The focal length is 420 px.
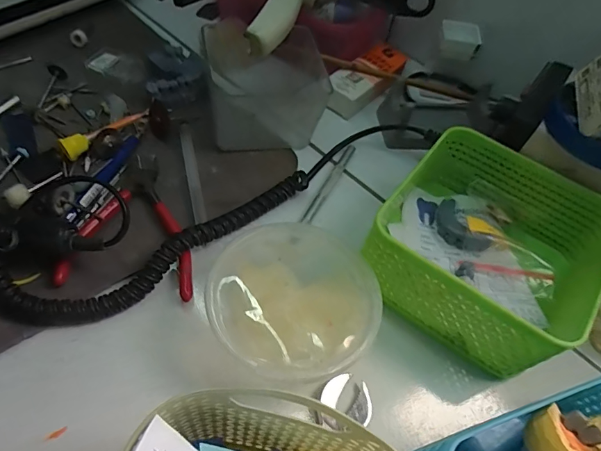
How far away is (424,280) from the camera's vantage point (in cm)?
26.5

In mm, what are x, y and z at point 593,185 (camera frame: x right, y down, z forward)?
(196, -26, 309)

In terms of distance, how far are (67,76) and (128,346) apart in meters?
0.272

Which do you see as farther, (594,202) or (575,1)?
(575,1)

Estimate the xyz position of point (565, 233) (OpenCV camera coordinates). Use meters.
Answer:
(0.191, 0.008, 0.328)

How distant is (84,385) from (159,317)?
60 millimetres

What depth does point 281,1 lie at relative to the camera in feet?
1.196

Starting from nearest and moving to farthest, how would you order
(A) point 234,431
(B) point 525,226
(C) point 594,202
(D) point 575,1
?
1. (A) point 234,431
2. (C) point 594,202
3. (B) point 525,226
4. (D) point 575,1

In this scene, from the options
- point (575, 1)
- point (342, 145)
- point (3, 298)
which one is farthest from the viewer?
point (575, 1)

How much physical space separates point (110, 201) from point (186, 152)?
7.6 cm

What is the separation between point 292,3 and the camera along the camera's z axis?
1.195ft

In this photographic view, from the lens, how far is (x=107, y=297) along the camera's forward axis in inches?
10.23

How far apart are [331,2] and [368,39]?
0.051 metres

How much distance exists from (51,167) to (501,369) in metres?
0.359

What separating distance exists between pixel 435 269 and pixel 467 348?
6.3 centimetres

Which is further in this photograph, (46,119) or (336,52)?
(336,52)

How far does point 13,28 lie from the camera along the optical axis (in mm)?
375

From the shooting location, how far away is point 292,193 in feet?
1.122

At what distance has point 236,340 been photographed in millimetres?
237

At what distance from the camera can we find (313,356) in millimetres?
233

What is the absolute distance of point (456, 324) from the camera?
0.272 meters

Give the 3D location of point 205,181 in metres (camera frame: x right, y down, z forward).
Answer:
(-0.079, -0.035, 0.340)

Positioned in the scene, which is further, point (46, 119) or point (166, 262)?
point (46, 119)
